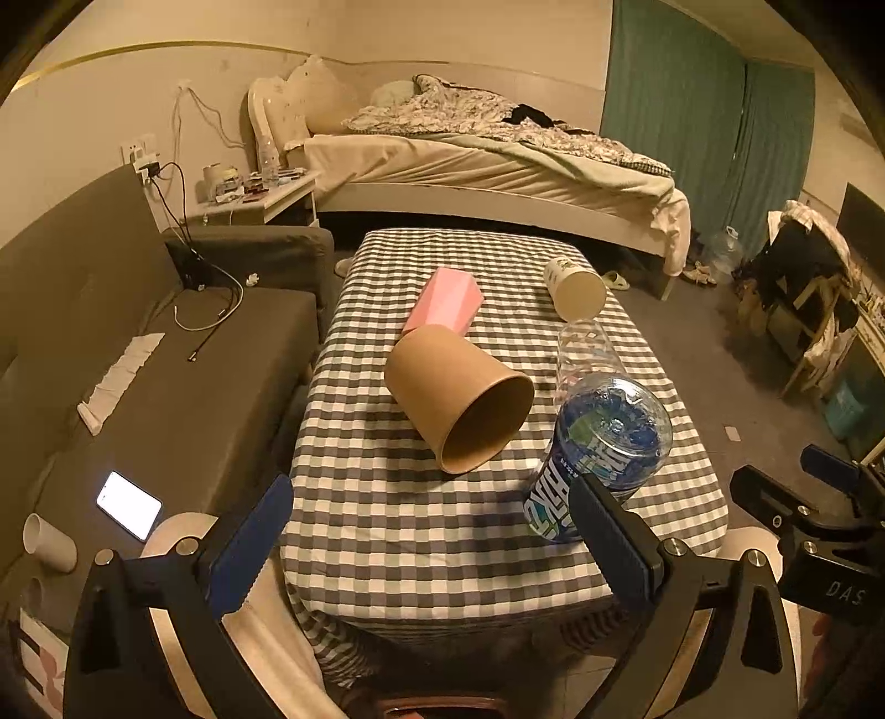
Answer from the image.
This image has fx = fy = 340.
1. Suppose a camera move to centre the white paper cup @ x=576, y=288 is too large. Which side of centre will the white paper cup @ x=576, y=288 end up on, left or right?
left
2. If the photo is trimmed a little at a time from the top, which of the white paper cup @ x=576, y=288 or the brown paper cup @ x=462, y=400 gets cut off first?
the white paper cup
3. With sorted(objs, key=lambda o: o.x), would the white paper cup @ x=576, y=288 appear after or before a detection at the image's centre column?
after
